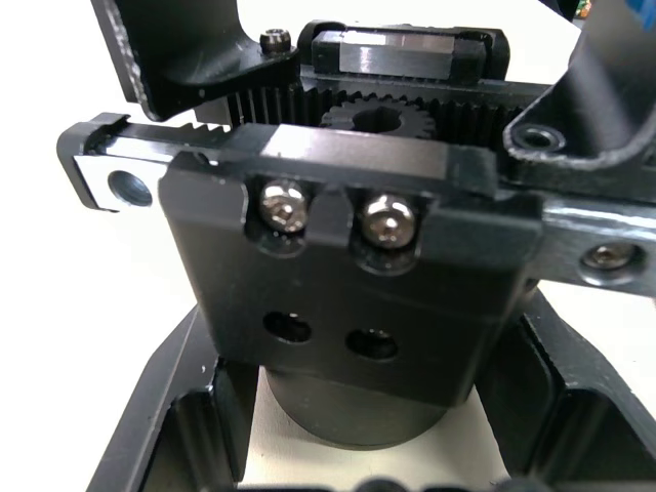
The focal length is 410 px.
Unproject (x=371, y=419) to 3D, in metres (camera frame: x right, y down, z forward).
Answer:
(0.008, 0.034, 0.076)

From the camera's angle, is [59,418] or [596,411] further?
[59,418]

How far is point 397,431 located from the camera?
79 millimetres

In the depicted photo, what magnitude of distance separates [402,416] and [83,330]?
0.263 ft

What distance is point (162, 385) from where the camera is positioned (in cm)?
5.9

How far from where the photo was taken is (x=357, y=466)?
80mm

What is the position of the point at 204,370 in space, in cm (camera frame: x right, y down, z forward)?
(-1.8, 2.0, 6.1)

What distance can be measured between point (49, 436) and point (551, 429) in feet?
0.312

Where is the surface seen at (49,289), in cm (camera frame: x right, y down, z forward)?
(-7.6, 1.4, 11.1)

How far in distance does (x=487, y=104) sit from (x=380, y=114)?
0.057 feet

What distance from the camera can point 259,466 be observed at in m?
0.087

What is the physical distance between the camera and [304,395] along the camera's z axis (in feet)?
0.248

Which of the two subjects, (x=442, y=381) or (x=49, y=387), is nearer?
(x=442, y=381)

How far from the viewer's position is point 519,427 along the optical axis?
66 mm

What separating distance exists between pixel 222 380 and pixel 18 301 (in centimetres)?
8.1

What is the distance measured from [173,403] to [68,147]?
0.039m

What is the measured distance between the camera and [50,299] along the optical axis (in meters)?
0.109

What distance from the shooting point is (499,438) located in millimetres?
73

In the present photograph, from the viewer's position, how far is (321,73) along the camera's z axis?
70 mm

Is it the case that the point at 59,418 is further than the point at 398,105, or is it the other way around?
the point at 59,418

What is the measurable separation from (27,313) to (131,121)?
0.074m
